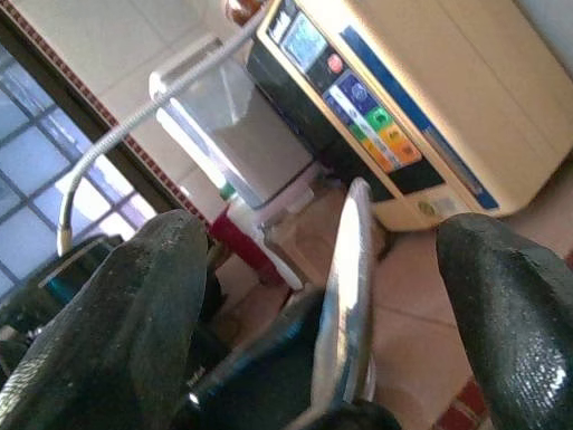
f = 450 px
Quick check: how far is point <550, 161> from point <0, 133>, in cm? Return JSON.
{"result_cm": 113.8}
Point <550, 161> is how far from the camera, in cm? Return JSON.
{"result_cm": 36.3}
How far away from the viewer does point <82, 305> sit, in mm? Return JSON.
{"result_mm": 65}
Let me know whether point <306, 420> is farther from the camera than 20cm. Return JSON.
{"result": false}
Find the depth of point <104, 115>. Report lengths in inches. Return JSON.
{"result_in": 38.3}
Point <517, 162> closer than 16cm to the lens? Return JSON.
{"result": false}
